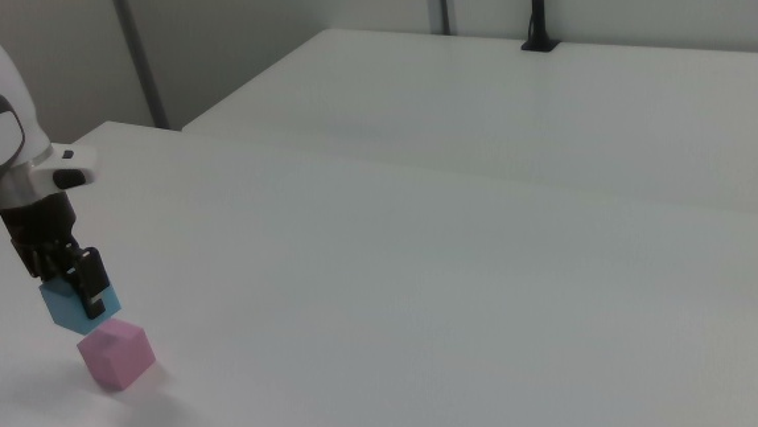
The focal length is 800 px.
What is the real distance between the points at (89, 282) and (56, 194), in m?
0.110
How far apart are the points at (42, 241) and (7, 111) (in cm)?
17.5
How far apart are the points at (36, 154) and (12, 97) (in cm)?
6.9
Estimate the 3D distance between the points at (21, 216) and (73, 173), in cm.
7.8
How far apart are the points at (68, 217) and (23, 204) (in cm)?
5.3
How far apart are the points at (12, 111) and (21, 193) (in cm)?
10.5
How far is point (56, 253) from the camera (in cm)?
95.8
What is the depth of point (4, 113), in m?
0.819
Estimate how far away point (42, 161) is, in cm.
90.0
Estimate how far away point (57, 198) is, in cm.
93.3
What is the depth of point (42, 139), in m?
0.906
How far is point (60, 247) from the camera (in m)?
0.947
